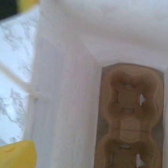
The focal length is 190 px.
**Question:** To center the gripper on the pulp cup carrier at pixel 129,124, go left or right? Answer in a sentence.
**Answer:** With the gripper as reference, the pulp cup carrier at pixel 129,124 sits to the right.

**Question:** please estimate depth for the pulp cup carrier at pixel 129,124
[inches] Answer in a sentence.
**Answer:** The picture puts the pulp cup carrier at pixel 129,124 at a depth of 12 in.

